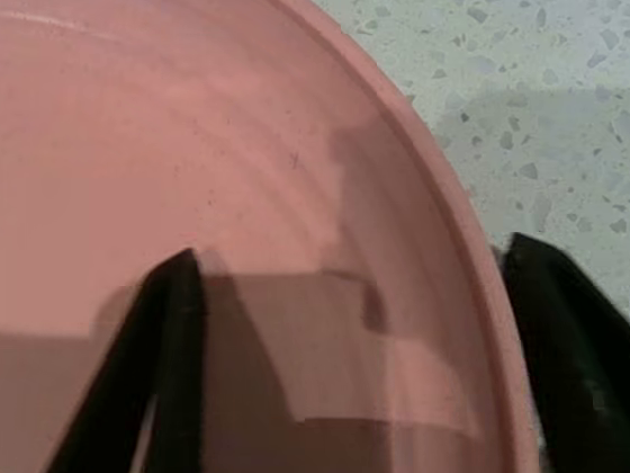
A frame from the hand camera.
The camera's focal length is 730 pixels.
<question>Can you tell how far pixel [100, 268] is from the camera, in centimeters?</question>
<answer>14.4</answer>
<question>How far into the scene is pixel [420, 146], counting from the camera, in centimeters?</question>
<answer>11.8</answer>
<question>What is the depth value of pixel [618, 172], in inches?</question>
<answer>5.4</answer>
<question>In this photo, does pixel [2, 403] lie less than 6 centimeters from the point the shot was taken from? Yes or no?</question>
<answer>No.</answer>
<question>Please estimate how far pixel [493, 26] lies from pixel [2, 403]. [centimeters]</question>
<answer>12.1</answer>
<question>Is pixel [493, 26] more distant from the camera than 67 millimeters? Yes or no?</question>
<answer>Yes.</answer>
